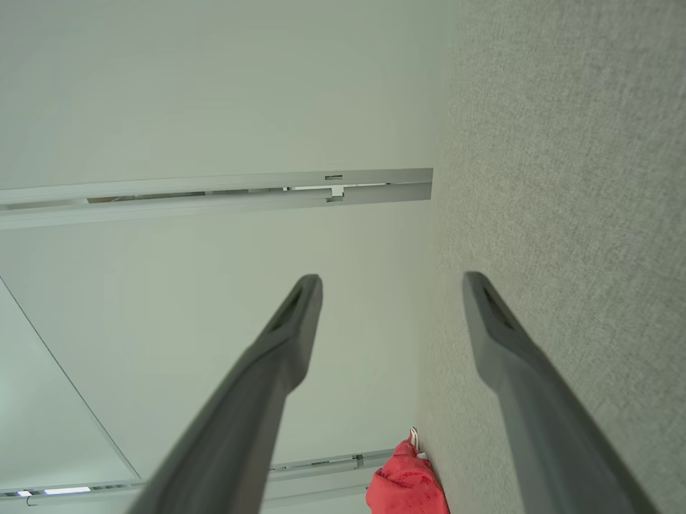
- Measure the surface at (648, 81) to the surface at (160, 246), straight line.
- Estimated: 34.6 inches.
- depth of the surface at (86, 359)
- Around 38.8 inches.
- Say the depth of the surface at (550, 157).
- The camera is 6.7 inches from the surface at (550, 157).
